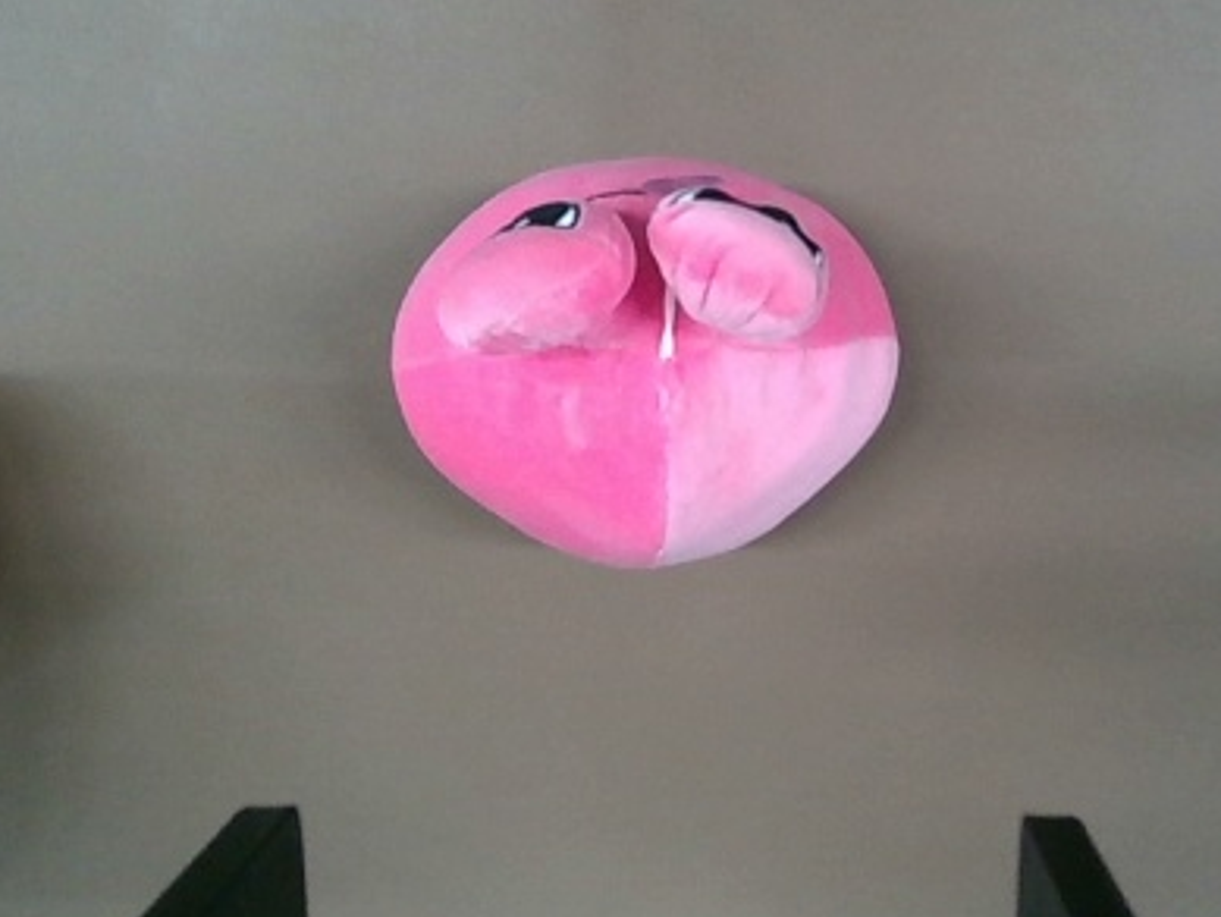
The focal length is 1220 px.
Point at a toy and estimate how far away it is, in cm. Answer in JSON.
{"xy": [645, 350], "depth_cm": 38.4}
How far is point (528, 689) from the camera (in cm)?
56.3
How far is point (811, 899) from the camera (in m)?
0.589
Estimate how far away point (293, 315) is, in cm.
52.4
